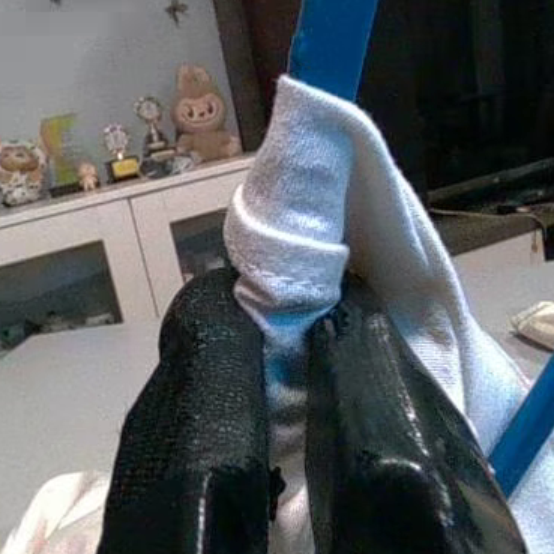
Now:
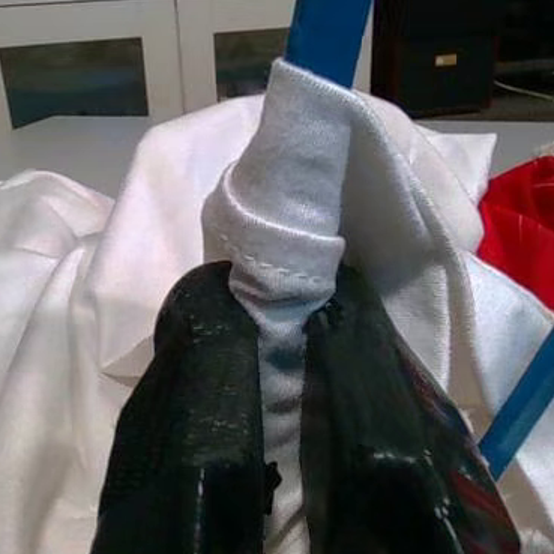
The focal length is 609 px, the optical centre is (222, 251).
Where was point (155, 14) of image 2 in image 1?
[112, 216]
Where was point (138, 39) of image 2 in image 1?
[100, 242]
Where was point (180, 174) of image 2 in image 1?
hidden
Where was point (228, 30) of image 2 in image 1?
[183, 218]
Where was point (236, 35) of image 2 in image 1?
[191, 221]
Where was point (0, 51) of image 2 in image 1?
out of view
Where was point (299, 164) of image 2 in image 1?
moved
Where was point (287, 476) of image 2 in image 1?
moved
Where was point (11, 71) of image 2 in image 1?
out of view
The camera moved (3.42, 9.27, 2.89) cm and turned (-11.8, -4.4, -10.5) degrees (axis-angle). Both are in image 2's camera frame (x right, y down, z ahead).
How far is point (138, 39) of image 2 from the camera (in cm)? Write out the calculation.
Same point in image 1: (100, 242)
Lens distortion: small
Corrected for the turn = (100, 242) rotated by (11.8, 4.4, 10.5) degrees = (161, 97)
Parallax in y = 97 - 39 = 58 px
Pixels from centre = 97 - 251 = -154 px
Depth = (focal length * move down - pixels from centre * move ahead) / parallax = (609 * 9.27 - (-154) * 2.89) / 58 = (5645.43 - (-445.06)) / 58 = 6090.49 / 58 = 105.0 cm
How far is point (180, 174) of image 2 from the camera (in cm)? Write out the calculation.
Same point in image 1: hidden, so can't triangulate
Depth ≈ 23.4 cm
